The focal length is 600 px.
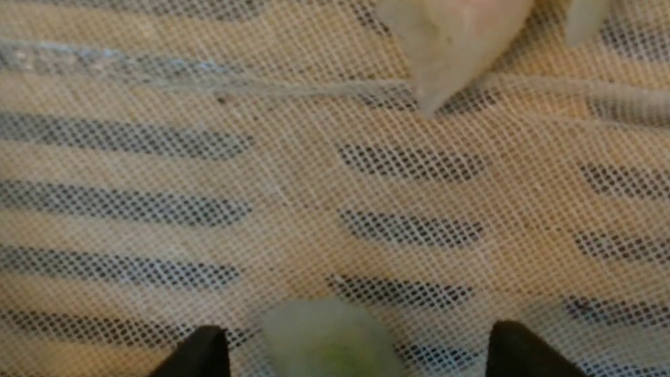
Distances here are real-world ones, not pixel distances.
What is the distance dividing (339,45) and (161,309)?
0.234ft

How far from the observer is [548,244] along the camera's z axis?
0.425 feet

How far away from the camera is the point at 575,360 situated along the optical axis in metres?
0.131

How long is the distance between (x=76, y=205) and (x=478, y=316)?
0.093 meters

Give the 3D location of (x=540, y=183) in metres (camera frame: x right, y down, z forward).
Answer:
(0.044, -0.001, 0.129)

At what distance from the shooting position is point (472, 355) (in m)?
0.132

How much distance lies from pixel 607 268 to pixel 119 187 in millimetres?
108

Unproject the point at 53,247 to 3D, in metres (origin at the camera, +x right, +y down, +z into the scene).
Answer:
(-0.064, 0.014, 0.137)

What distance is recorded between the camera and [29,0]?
13.2 cm

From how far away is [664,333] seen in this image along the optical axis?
129 millimetres

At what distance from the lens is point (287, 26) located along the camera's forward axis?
0.129m

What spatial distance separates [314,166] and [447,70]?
0.113ft

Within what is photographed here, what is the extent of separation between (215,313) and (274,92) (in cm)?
5.1

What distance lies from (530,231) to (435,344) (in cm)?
3.2

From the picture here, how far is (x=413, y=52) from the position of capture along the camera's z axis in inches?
4.99

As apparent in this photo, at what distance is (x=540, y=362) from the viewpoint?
9.4 centimetres

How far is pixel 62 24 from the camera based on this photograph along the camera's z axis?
5.22 inches

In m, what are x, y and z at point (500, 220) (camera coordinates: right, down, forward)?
(0.036, 0.007, 0.130)
